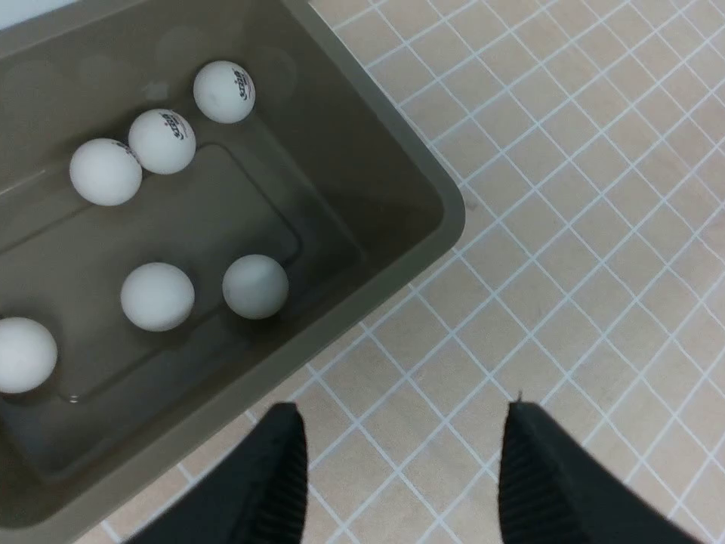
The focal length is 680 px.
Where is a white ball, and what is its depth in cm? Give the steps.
Pixel: (14, 346)
Edges: (14, 317), (14, 393)
Apparent size = 393 - 317 = 76 px
Actual size ≈ 4.0 cm
Distance from the camera = focal length × actual size / apparent size = 680 × 4.0 / 76 = 35.8 cm
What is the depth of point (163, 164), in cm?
42.5
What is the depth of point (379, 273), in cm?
37.4
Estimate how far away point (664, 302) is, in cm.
54.9
